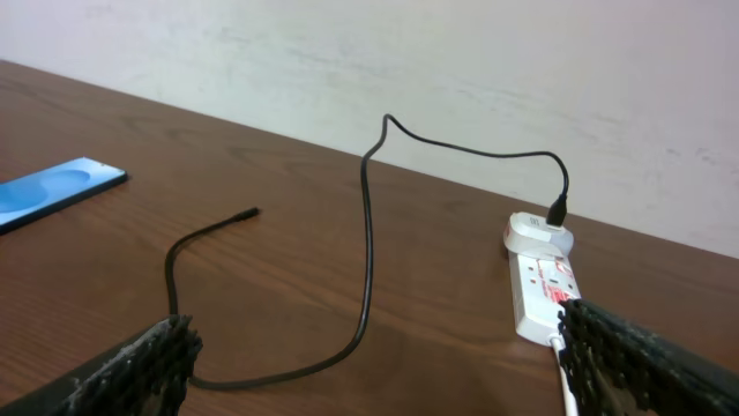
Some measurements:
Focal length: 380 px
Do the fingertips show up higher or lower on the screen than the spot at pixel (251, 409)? Higher.
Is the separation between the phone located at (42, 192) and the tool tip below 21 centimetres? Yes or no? No.
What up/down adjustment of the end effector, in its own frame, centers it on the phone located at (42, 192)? 7.7 centimetres down.
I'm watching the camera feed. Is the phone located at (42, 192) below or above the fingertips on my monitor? Above.
